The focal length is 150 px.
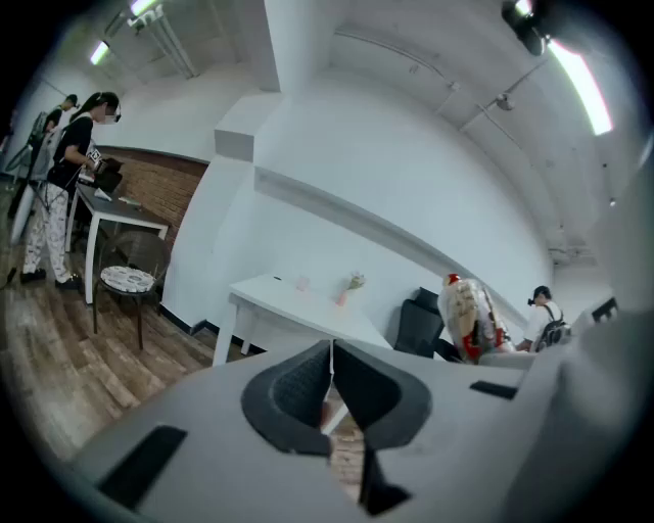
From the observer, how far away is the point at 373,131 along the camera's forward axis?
106.4 centimetres

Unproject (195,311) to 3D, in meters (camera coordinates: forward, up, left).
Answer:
(1.005, -0.409, 1.082)

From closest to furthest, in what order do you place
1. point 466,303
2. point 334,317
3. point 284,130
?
point 466,303
point 334,317
point 284,130

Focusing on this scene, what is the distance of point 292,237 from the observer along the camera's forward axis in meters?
1.205

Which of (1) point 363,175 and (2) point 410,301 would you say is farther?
(2) point 410,301

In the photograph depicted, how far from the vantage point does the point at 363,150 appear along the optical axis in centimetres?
106.3

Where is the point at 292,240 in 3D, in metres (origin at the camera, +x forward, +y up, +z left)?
(1.206, 0.167, 0.278)

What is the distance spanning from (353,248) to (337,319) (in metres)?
0.630

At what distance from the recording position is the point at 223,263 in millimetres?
1151

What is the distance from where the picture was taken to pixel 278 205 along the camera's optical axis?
3.913 feet

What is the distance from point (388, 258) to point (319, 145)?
108.7 centimetres

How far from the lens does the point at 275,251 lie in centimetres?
120.0

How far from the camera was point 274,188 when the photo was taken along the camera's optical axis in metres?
1.188

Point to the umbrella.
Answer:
(468, 317)

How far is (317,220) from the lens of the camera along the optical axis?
47.78 inches

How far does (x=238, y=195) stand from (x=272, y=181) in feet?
1.050

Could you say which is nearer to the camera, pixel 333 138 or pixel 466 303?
pixel 466 303

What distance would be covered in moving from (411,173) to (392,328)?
1368 millimetres
